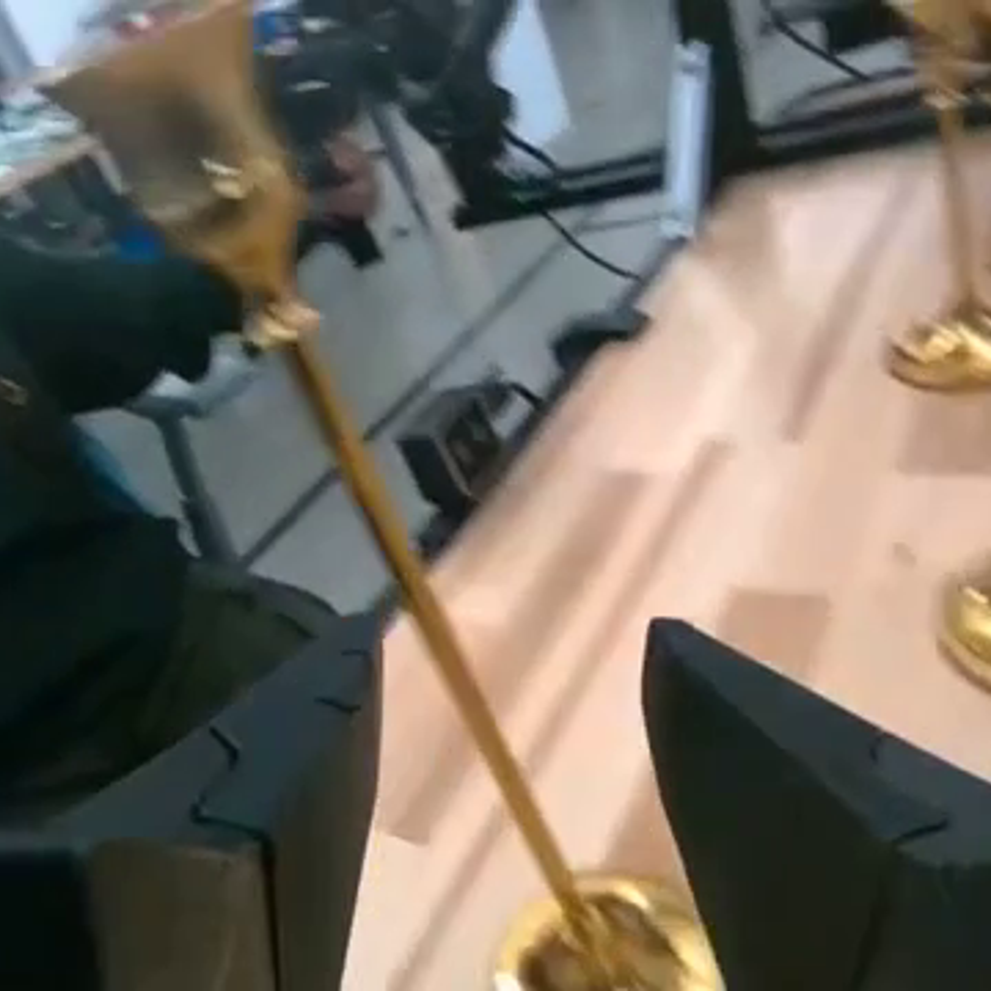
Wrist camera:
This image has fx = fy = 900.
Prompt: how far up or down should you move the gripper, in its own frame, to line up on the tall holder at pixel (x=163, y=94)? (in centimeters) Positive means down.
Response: -6.4

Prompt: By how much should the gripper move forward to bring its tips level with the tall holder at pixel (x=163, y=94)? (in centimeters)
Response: 2.5

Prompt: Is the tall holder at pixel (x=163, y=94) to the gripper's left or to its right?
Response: left

